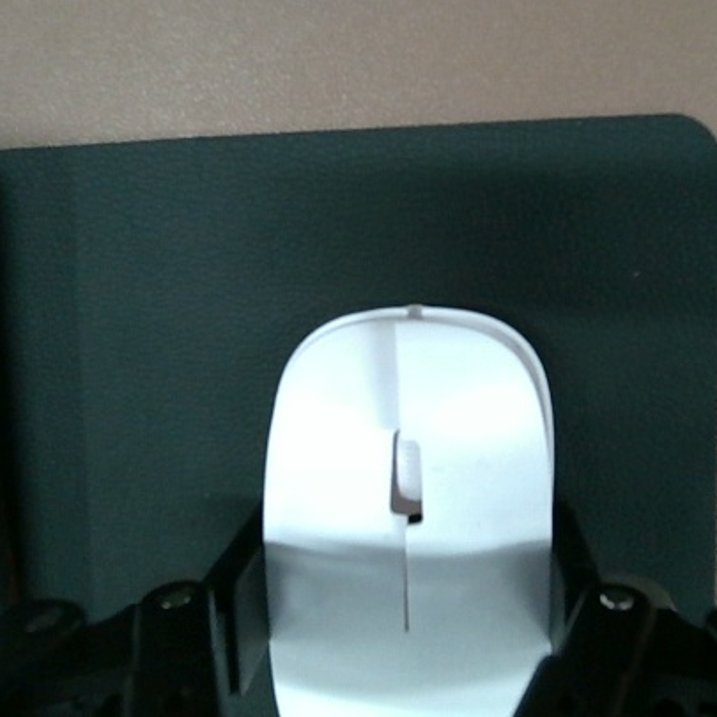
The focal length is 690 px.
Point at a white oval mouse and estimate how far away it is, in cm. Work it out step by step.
Position in the image: (409, 478)
Edge pixels: (262, 511), (551, 511)
Size in the image = 551 - 262 = 289 px
Physical size ≈ 5.6 cm
Distance from the camera = focal length × physical size / size in the image = 690 × 5.6 / 289 = 13.4 cm
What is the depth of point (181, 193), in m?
0.14
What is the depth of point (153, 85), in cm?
13.8
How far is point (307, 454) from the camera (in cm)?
13.1
